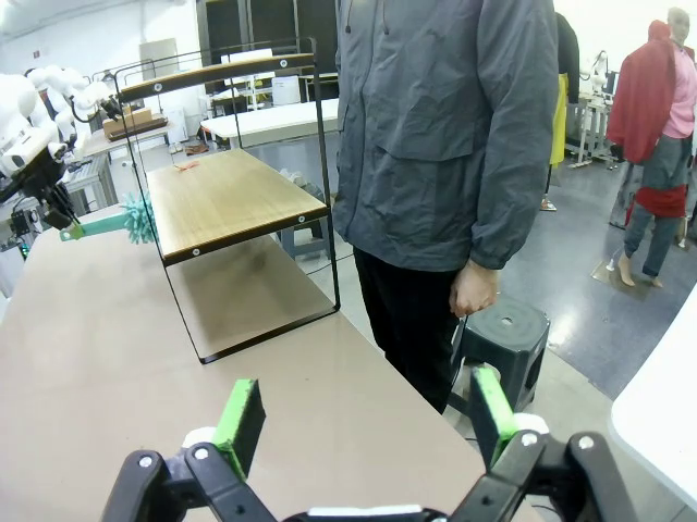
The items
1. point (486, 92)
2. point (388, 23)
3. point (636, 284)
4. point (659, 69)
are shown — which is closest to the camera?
point (486, 92)

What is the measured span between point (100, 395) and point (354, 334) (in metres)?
0.356

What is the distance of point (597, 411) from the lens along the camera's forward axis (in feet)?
3.908

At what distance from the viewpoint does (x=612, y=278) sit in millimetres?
1860

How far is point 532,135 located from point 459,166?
12.9cm

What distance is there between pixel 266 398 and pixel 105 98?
7.756 ft

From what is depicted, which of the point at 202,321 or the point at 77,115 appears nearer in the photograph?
the point at 202,321

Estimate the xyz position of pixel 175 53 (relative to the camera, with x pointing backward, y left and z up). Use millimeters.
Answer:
(-5237, 2800, 3530)

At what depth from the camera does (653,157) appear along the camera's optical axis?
1502 millimetres

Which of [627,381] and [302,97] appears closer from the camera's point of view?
[627,381]

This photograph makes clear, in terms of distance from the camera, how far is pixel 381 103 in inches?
22.89

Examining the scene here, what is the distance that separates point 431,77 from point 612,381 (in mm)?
1433

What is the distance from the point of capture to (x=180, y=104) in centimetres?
556.1

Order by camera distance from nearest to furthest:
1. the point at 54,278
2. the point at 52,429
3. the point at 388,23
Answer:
the point at 52,429 < the point at 388,23 < the point at 54,278

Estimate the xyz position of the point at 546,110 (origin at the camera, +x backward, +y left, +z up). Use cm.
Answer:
(-44.2, -26.0, 21.3)

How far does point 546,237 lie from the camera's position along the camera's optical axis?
2299 millimetres

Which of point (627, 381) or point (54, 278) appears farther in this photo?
point (627, 381)

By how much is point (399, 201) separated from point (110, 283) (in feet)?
1.823

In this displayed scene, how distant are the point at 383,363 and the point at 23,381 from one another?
1.800 feet

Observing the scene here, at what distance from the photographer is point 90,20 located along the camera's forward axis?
407.2cm

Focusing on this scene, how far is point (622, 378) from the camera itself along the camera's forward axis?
1.292 metres

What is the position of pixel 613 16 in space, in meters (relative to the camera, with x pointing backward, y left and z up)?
(-2.976, -2.964, 2.857)

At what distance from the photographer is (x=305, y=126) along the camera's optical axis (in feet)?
5.831
